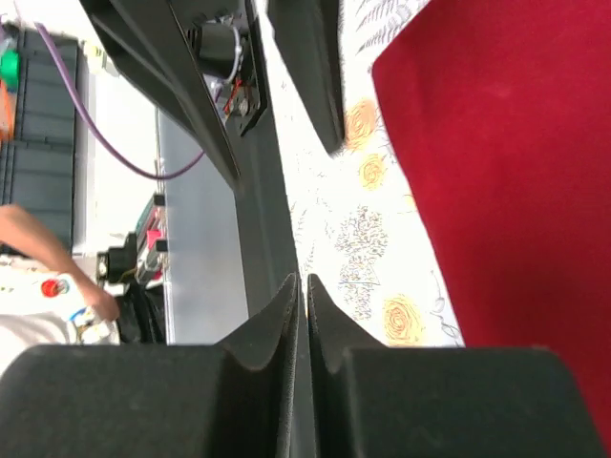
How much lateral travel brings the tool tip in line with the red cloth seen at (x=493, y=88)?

About 84 mm to the right, I think.

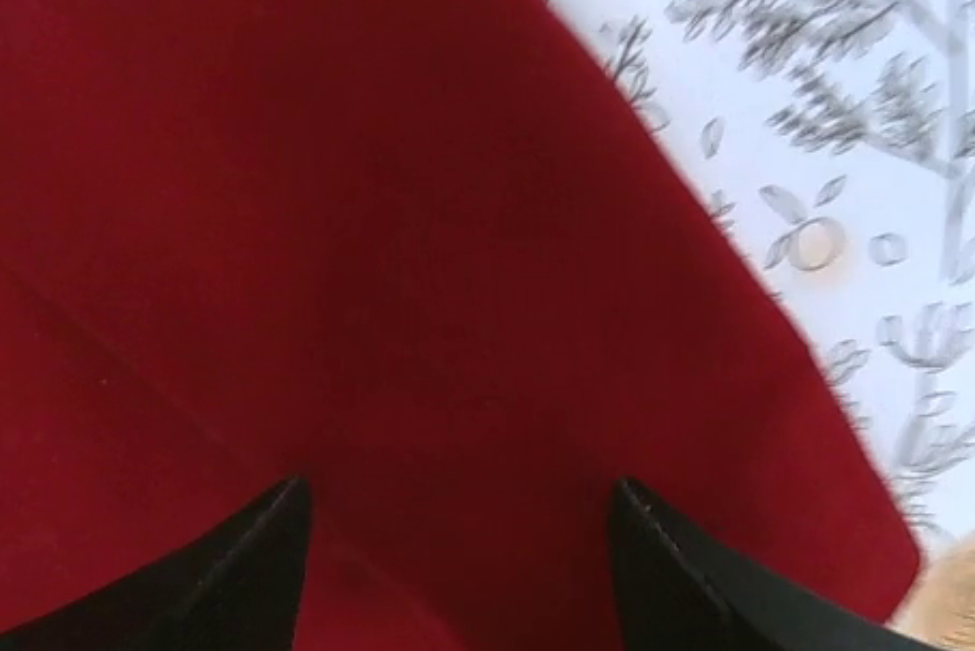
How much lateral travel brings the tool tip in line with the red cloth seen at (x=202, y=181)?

About 41 mm to the left, I think.

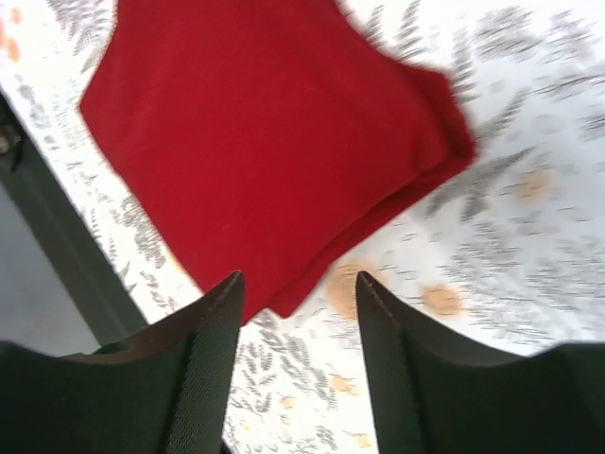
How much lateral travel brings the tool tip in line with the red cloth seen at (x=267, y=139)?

About 21 mm to the left, I think.

